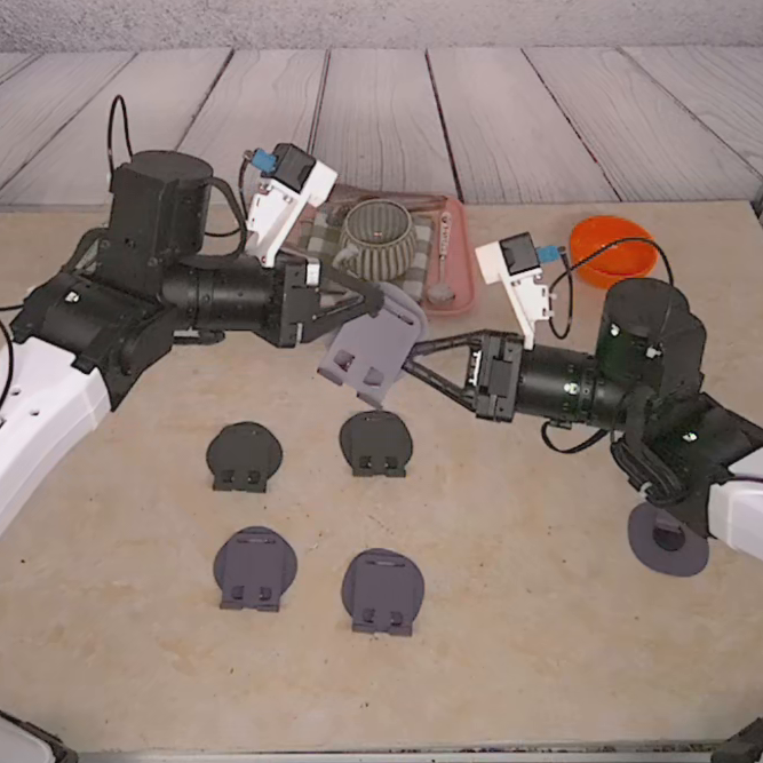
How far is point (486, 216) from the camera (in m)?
1.232
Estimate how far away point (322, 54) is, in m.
1.088
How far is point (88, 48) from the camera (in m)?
1.080
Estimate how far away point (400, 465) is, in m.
0.963
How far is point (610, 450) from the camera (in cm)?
62.3
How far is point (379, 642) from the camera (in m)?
0.850
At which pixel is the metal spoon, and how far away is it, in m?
(438, 295), 1.109 m
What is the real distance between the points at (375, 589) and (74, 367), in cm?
49.1
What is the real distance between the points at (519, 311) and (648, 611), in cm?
41.1
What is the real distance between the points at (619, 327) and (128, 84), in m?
0.739
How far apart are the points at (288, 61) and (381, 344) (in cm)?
51.8
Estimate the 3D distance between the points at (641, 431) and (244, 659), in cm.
46.2
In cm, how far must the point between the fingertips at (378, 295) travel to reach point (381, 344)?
4.2
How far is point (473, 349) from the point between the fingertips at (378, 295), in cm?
8.6
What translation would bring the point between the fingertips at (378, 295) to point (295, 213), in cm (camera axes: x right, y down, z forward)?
-6.5, -6.2, -5.3
